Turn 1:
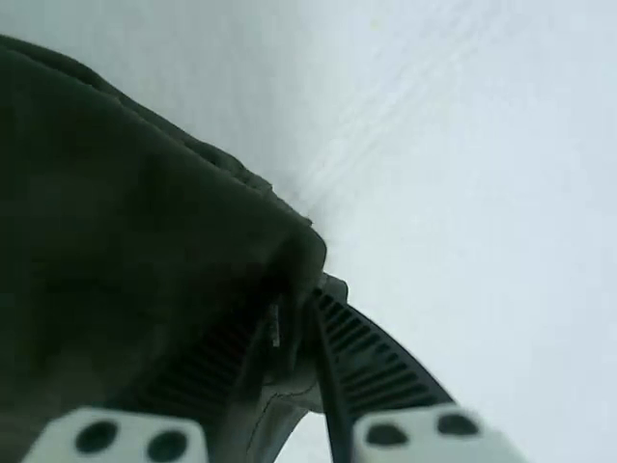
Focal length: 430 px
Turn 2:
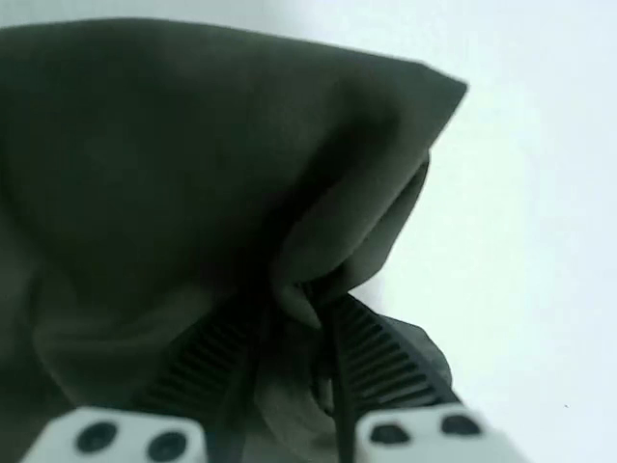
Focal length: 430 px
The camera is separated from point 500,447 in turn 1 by 70 mm.
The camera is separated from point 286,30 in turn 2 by 144 mm.
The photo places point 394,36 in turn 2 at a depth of 153 mm.
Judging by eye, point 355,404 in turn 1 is 84 mm from the camera.
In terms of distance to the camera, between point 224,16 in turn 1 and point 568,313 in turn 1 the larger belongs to point 568,313 in turn 1.
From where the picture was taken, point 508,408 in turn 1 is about 204 mm away.
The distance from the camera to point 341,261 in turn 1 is 166 mm.
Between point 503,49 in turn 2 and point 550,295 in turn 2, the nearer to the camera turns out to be point 503,49 in turn 2.
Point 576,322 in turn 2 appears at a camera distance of 205 mm.
